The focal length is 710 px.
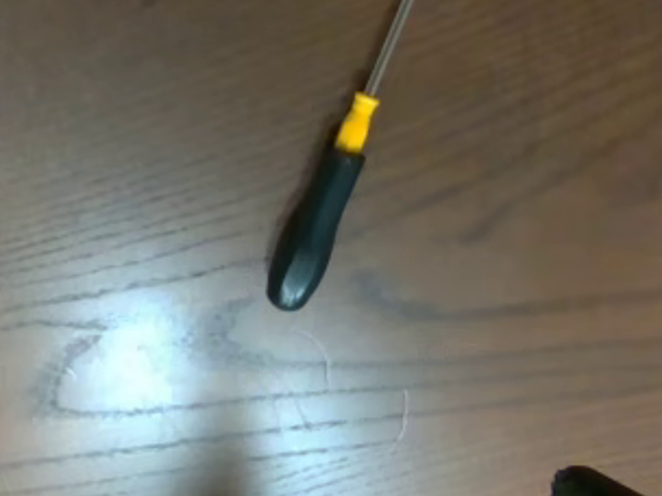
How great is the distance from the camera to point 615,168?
325 millimetres

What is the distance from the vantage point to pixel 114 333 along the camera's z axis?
331 mm

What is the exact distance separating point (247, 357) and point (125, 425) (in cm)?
7.5

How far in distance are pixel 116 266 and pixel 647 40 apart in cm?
24.1

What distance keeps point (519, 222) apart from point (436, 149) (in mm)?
51

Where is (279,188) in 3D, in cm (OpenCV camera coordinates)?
(-2.4, -2.6, 31.4)

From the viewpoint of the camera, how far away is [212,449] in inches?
14.10

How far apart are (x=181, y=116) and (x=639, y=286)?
0.22 metres

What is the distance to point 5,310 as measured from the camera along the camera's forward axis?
0.32 metres

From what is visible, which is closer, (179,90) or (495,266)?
(179,90)

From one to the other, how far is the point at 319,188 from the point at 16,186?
0.445 feet

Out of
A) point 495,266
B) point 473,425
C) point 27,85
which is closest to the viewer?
point 27,85

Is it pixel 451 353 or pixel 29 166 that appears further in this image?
pixel 451 353

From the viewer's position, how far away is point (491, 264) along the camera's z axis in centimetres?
33.5

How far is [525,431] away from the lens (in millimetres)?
368

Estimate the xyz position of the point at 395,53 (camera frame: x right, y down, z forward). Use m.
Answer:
(0.024, -0.079, 0.299)

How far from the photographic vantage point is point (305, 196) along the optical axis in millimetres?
309

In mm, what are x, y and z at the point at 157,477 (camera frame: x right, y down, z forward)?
(-91, 122, 362)

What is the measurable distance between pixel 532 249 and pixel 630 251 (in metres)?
0.04

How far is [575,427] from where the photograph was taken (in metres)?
0.37

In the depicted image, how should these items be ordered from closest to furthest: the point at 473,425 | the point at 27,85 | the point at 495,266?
the point at 27,85 → the point at 495,266 → the point at 473,425

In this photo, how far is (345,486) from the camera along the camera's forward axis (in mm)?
372

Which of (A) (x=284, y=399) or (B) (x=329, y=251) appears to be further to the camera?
(A) (x=284, y=399)
